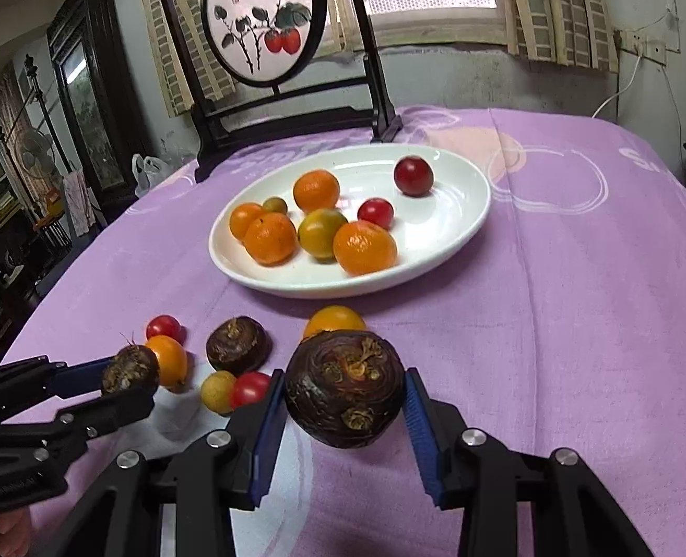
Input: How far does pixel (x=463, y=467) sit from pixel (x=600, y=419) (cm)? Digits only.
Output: 11.3
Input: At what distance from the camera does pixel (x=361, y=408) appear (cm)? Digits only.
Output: 9.8
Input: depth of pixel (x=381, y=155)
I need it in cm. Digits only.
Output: 35.7
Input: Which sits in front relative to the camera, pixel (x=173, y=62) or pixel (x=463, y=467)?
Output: pixel (x=463, y=467)
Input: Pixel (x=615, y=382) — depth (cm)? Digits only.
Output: 12.2
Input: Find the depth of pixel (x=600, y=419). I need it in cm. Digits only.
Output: 11.3
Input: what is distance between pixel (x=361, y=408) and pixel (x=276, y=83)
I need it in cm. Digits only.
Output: 51.0
